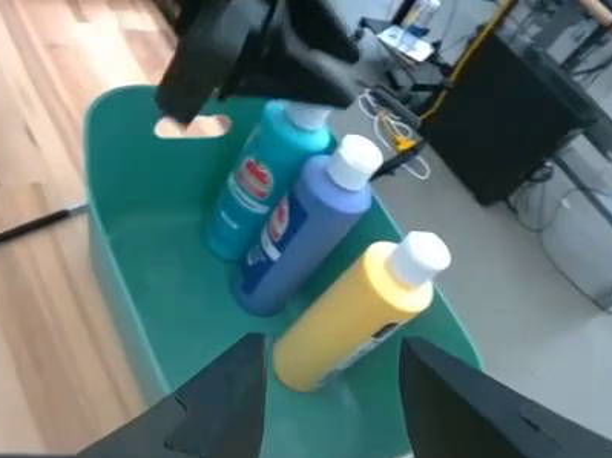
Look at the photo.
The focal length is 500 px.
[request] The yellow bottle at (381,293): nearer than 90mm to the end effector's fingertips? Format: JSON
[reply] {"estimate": false}
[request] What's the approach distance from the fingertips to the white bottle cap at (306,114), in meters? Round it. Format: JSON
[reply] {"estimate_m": 0.24}
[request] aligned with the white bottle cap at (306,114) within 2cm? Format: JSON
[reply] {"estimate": false}
